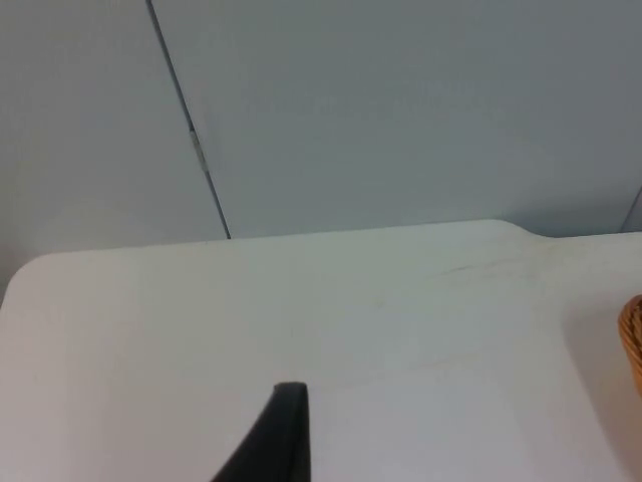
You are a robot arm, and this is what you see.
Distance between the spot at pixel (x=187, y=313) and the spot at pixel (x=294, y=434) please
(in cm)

Looks like 48.0 centimetres.

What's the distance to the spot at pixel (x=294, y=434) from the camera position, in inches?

I'd estimate 3.7 inches.

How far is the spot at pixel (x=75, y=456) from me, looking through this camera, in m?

Approximately 0.479 metres.

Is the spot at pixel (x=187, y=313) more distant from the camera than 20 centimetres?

Yes.

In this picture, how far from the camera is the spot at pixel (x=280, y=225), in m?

Its depth is about 0.595 metres.

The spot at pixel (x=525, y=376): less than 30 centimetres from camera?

No.

